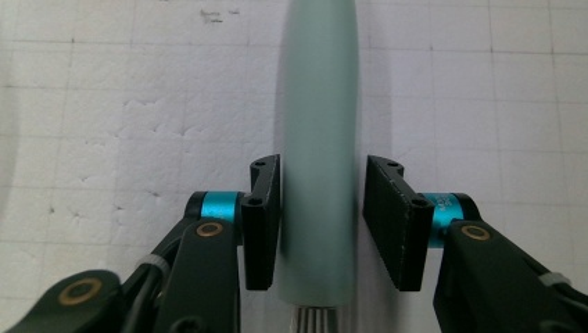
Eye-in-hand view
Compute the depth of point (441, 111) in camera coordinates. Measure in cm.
11.2 cm

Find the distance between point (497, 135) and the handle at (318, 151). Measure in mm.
74 mm

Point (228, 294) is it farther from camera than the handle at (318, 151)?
Nope

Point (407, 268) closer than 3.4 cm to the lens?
Nope

